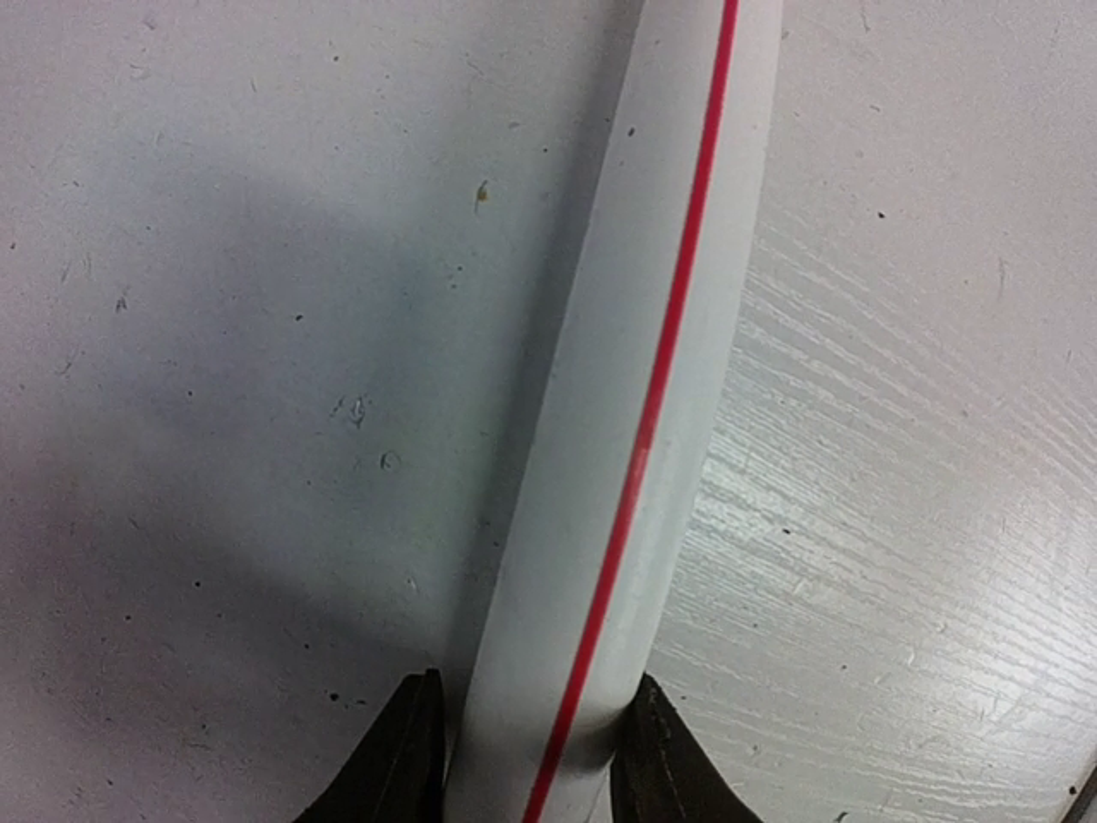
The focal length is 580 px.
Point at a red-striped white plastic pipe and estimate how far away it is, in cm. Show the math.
Position in the image: (653, 307)
Endpoints: (546, 393), (709, 435)
Size in pixels = √((709 - 546)² + (435 - 393)²) = 168 px
Real size ≈ 2.7 cm
Distance from the camera = focal length × real size / size in pixels = 580 × 2.7 / 168 = 9.3 cm
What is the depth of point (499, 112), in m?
0.096
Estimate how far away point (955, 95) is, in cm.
10.2
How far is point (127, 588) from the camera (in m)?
0.091
